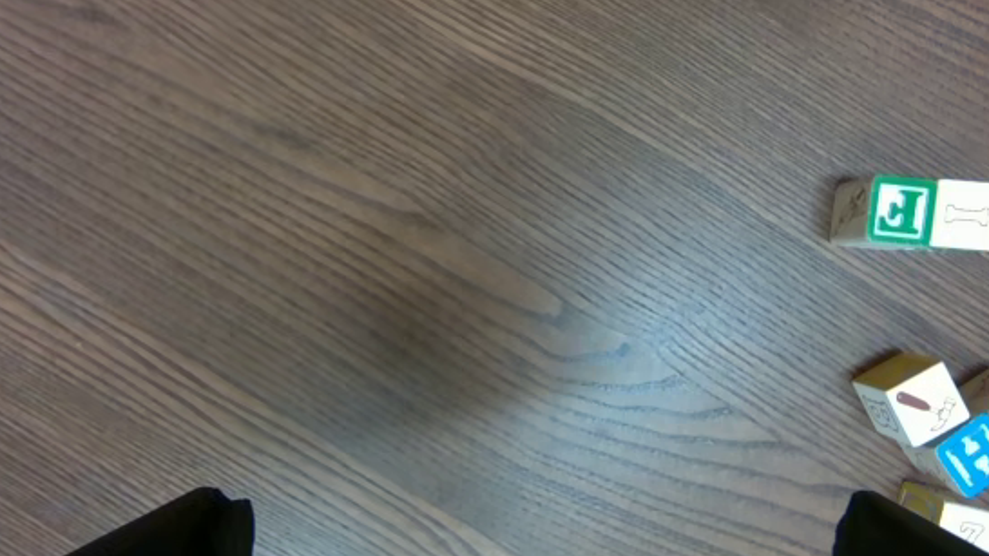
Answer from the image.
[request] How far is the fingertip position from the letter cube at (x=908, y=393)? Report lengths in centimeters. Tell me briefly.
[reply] 25.0cm away.
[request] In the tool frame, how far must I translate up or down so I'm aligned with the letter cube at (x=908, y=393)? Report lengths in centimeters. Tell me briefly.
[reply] Move 7.9cm down.
